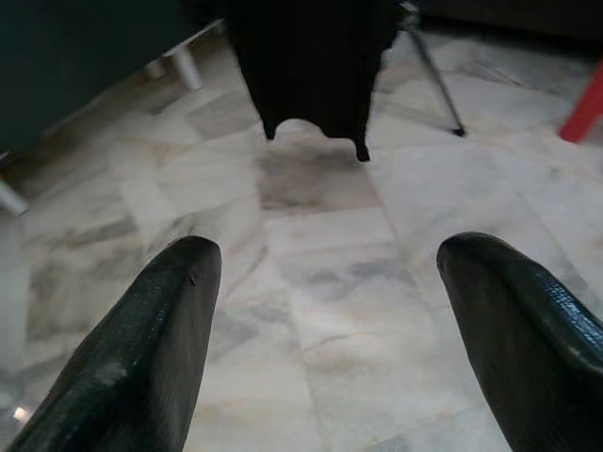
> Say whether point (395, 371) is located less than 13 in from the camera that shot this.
nope
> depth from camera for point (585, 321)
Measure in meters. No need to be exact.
0.06
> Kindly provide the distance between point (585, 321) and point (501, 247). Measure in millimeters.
26
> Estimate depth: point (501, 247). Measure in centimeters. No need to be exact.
9
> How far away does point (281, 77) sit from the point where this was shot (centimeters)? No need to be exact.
83
